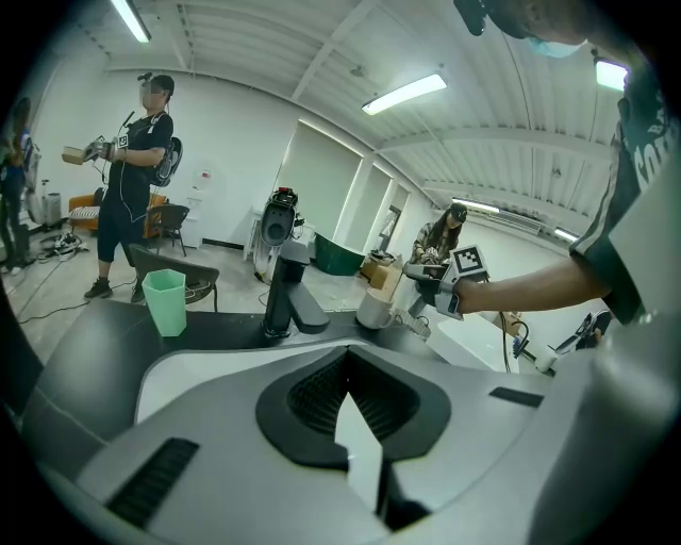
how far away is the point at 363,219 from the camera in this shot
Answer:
The point at 363,219 sits about 375.8 centimetres away.
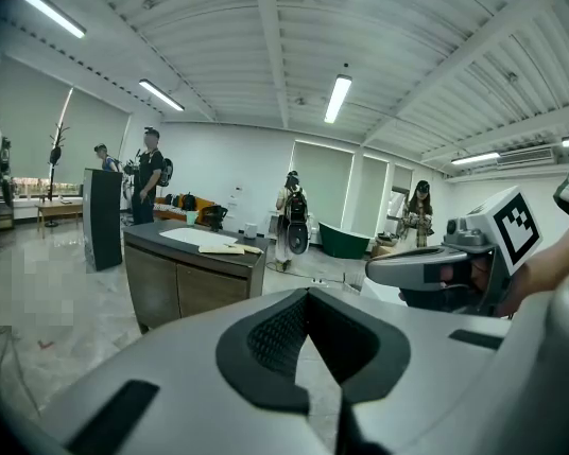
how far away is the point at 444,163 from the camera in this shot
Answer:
The point at 444,163 sits about 284.8 centimetres away.
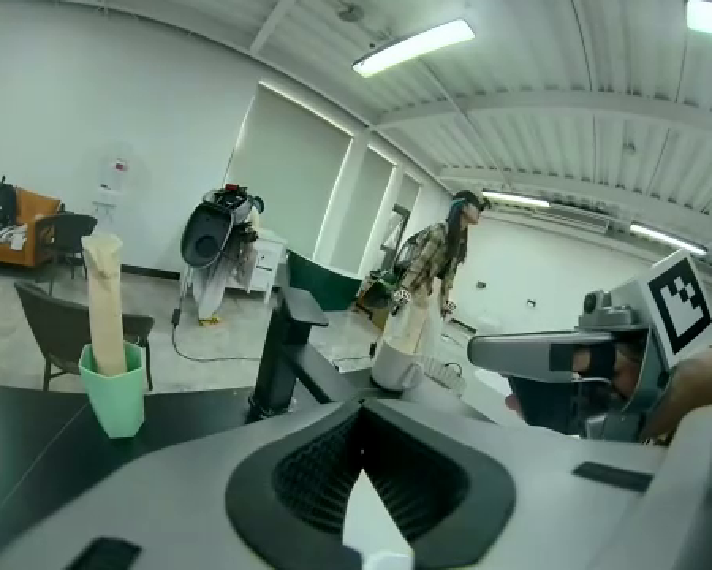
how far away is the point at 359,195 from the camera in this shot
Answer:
The point at 359,195 sits about 370.9 centimetres away.
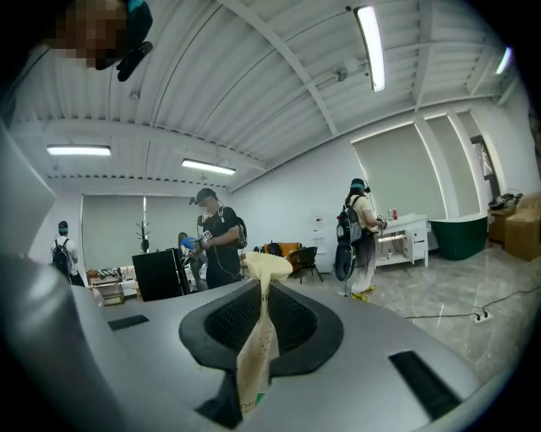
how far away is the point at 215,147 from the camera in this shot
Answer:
The point at 215,147 sits about 221.1 centimetres away.
